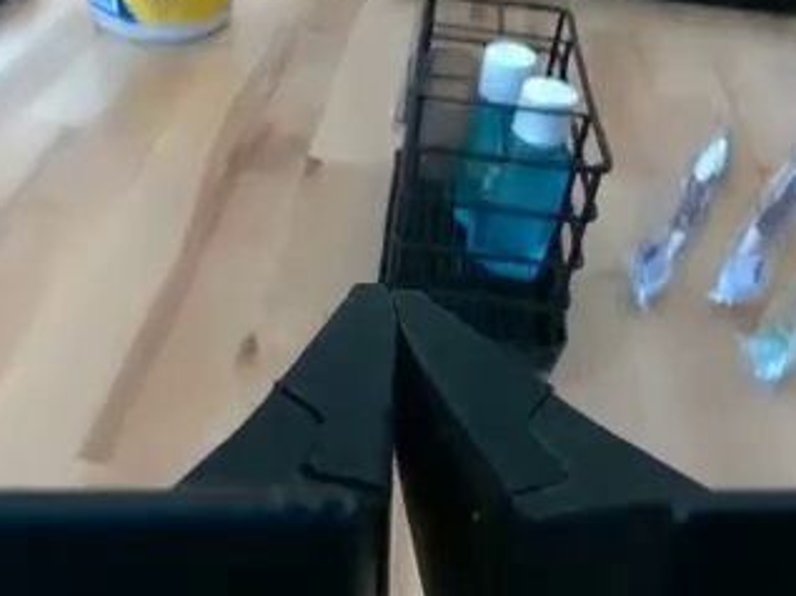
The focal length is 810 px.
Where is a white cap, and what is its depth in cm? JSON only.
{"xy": [549, 98], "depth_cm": 37.0}
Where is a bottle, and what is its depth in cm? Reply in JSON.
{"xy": [511, 236], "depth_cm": 38.5}
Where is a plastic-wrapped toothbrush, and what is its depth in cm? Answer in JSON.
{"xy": [662, 249], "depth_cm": 47.9}
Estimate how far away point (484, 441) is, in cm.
6.6
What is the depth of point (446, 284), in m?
0.406
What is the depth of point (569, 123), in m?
0.378
